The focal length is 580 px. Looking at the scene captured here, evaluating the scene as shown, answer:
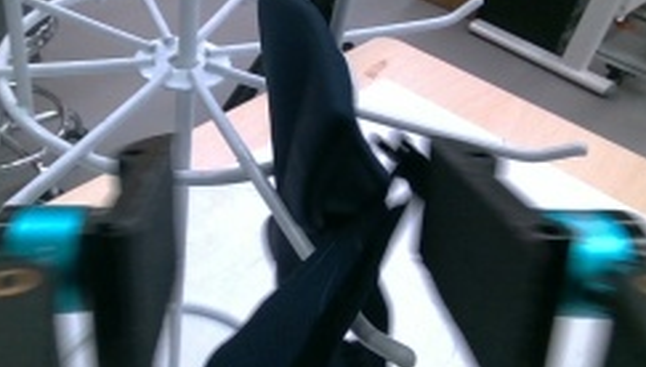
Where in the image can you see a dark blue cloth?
(320, 235)

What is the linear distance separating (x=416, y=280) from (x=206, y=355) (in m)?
0.144

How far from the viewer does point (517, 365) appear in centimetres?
8.3

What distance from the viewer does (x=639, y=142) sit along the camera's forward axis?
71.88 inches

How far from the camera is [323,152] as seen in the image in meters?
0.099

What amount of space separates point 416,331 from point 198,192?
0.172 meters

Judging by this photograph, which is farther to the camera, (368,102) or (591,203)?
(368,102)

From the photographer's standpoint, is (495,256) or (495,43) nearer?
(495,256)

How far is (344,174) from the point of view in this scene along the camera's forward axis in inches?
3.96

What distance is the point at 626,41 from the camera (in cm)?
226.5

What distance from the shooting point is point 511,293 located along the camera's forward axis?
0.270 feet

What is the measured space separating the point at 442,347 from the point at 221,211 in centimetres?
16.5

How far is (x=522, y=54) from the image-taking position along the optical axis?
2.108m

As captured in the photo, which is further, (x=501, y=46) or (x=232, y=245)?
(x=501, y=46)

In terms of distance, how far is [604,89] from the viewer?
1978 mm

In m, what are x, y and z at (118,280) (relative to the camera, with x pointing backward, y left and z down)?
(-0.075, 0.027, 0.013)

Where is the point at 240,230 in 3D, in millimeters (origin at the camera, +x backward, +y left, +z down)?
(-390, 57, 31)

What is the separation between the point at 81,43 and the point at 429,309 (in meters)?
1.700
